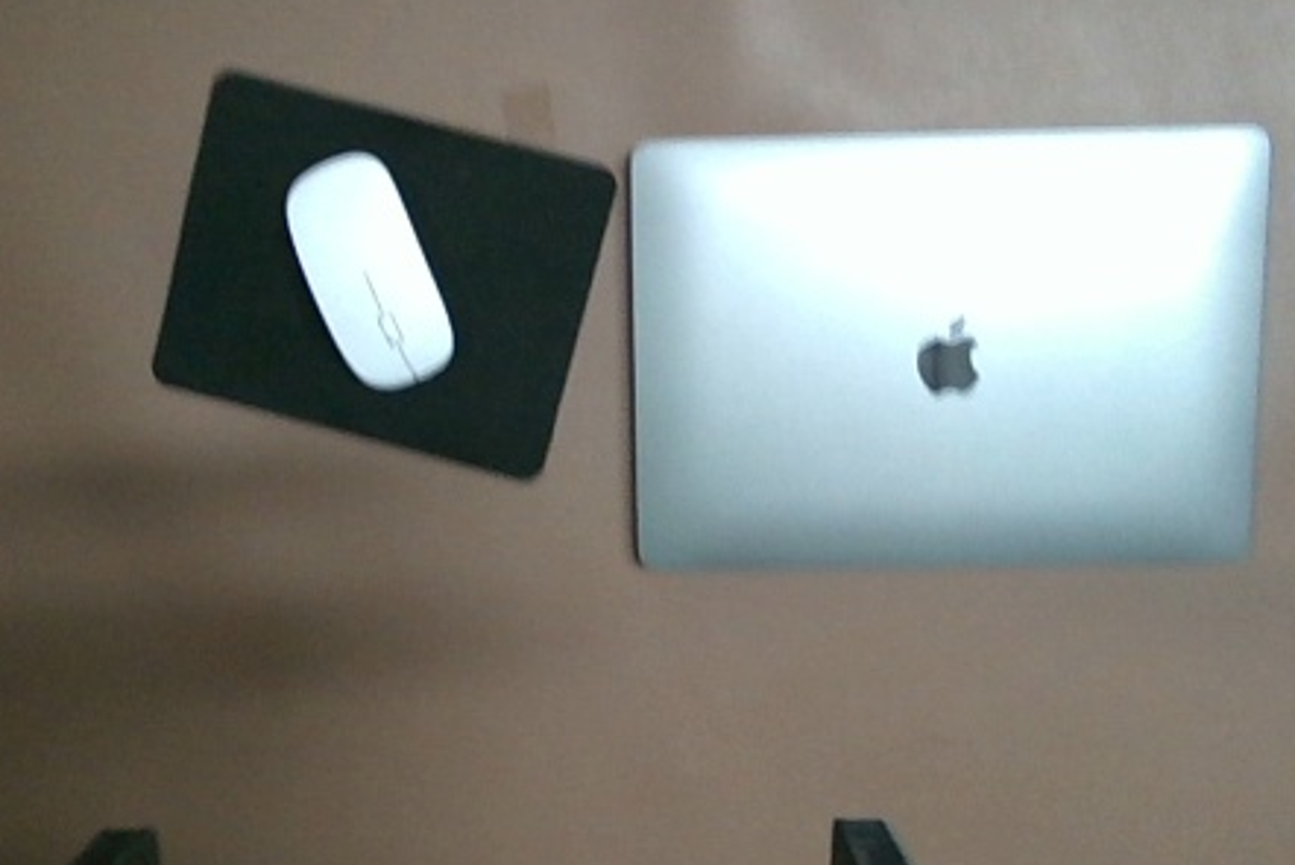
Check the length of the silver-grey laptop at [921, 347]. Answer in centimetres.
30.3
Width across the silver-grey laptop at [921, 347], please. Answer in centimetres.
21.1
